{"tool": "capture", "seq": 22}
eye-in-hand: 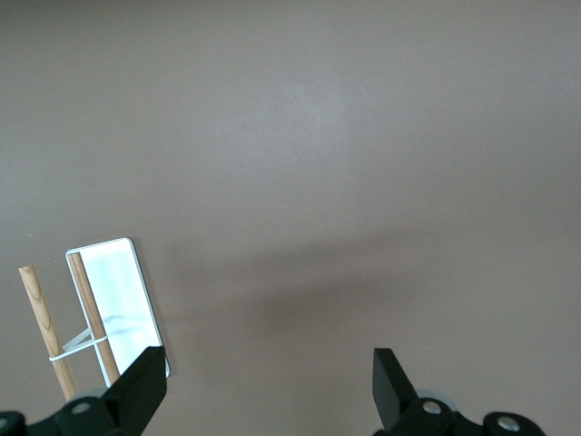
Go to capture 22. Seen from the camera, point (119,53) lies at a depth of 50.4 centimetres.
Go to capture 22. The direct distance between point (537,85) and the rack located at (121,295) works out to 69.3 centimetres.
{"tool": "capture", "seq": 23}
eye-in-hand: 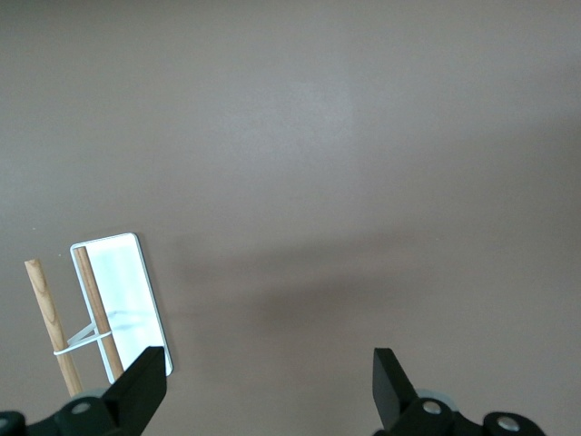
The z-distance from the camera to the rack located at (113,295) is 55.4 centimetres.
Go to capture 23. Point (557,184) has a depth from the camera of 51.0 centimetres.
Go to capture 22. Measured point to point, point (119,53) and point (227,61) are 15.8 centimetres apart.
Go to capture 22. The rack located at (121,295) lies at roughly 55.5 centimetres from the camera.
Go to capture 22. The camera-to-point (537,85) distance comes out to 49.3 centimetres.
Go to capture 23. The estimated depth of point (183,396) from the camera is 58.0 centimetres.
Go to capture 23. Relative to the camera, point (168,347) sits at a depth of 56.7 centimetres.
